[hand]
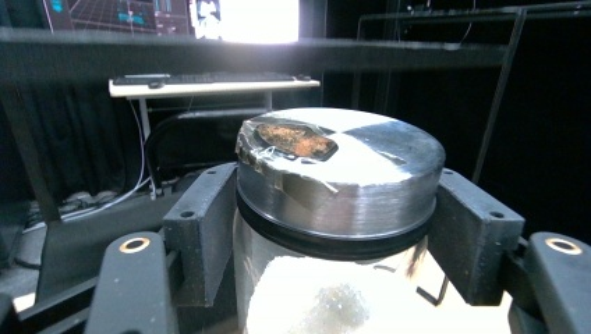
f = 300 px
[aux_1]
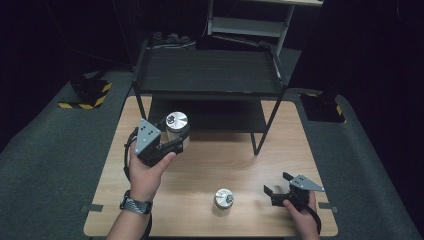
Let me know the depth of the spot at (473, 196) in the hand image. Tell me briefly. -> Somewhere near 8.0 centimeters.
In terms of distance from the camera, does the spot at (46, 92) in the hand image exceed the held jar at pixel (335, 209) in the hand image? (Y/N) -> Y
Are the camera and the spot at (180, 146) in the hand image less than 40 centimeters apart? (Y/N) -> N
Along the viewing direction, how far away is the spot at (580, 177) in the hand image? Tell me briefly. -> Depth: 93.7 centimeters.
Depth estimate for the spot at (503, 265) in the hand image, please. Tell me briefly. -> About 7.0 centimeters from the camera.
